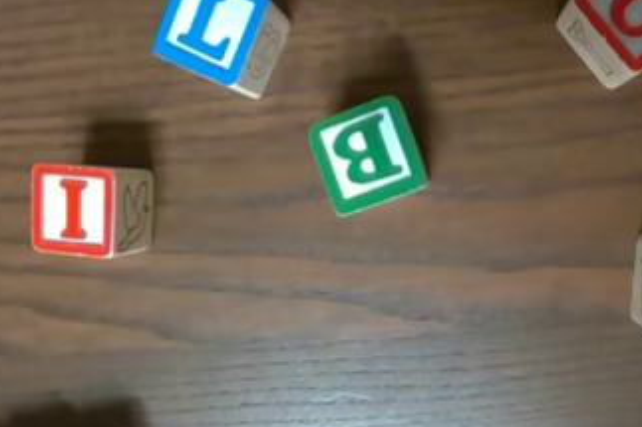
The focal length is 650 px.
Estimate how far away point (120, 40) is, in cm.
23.7
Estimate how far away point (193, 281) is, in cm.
24.6
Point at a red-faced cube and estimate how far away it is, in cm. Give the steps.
Location: (92, 201)
Opposite edges: (93, 167), (93, 257)
Span in pixels = 257 − 167 = 90 px
Actual span ≈ 3.0 cm
Distance from the camera = focal length × actual span ÷ span in pixels = 650 × 3.0 ÷ 90 = 21.7 cm
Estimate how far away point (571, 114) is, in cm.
22.1
